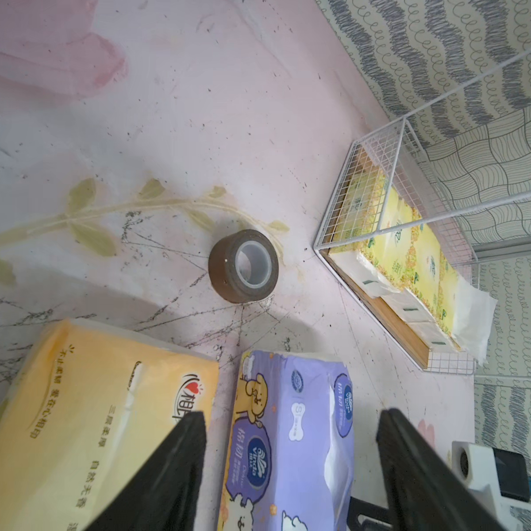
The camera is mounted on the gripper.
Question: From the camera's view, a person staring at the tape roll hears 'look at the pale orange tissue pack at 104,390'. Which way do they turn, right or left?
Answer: left

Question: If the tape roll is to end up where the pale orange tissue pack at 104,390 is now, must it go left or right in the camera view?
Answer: left

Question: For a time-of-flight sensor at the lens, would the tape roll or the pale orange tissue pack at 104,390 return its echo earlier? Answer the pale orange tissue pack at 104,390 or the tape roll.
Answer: the pale orange tissue pack

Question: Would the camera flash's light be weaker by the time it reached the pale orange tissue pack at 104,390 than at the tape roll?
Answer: no

